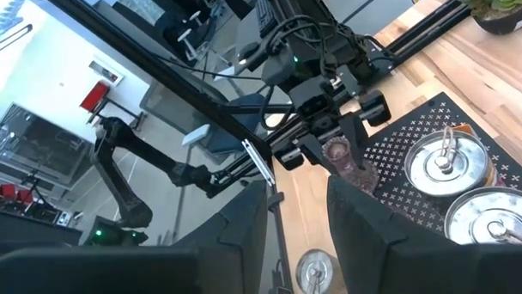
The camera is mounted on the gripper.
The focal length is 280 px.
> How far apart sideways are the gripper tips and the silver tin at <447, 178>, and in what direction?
165 millimeters to the right.
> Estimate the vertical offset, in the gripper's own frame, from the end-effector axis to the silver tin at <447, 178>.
76 millimeters down.
